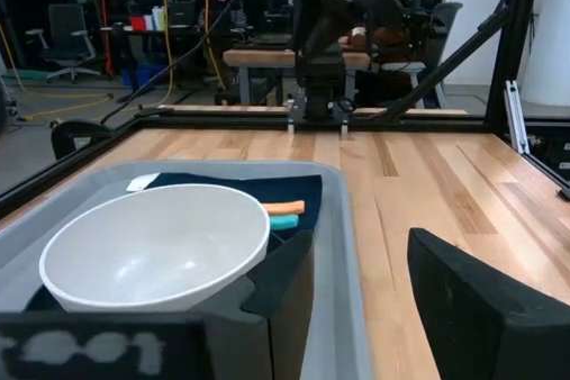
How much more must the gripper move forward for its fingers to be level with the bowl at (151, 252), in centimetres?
The bowl at (151, 252) is 17.2 centimetres ahead.
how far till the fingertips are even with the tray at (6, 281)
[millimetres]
The tray at (6, 281) is 179 millimetres ahead.
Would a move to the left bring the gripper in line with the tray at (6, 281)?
Yes
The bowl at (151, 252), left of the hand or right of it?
Left.
